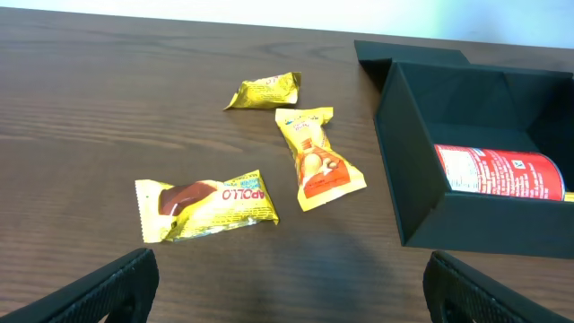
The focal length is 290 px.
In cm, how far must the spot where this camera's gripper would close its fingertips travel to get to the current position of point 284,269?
14.4

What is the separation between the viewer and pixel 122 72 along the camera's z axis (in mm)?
417

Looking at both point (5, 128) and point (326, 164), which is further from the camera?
point (5, 128)

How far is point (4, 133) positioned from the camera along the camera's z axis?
0.315 meters

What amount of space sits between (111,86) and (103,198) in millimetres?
197

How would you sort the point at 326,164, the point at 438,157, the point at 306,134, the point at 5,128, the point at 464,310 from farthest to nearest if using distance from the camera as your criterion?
the point at 5,128, the point at 306,134, the point at 326,164, the point at 438,157, the point at 464,310

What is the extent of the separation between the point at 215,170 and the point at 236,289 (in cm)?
12.4

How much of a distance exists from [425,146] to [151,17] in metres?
0.568

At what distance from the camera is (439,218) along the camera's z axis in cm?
21.8

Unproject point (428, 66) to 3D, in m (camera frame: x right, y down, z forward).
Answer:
(0.153, -0.104, 0.318)

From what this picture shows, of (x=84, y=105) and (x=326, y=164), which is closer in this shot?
(x=326, y=164)

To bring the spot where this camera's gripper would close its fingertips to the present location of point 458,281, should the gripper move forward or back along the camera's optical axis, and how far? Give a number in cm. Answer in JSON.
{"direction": "back", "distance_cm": 1.8}

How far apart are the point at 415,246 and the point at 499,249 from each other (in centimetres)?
7.2

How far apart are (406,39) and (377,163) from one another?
0.364m

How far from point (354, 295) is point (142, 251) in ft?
0.579

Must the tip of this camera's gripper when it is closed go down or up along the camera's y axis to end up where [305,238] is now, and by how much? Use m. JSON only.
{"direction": "down", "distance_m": 0.032}

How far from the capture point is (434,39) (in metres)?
0.569

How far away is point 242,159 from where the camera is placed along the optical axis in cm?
31.0

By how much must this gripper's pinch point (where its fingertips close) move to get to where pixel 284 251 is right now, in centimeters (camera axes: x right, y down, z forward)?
(-0.2, 4.0, 14.5)

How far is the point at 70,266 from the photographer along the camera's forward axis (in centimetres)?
22.0

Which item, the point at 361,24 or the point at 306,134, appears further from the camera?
the point at 361,24

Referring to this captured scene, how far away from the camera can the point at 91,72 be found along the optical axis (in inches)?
16.21

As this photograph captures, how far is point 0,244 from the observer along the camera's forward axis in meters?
0.230

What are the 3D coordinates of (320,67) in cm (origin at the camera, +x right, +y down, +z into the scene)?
(5.0, -14.9, 46.0)

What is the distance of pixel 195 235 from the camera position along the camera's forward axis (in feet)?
0.798

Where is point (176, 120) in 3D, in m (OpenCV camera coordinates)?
(-0.135, -0.049, 0.348)

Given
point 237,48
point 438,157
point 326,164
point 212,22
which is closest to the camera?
point 438,157
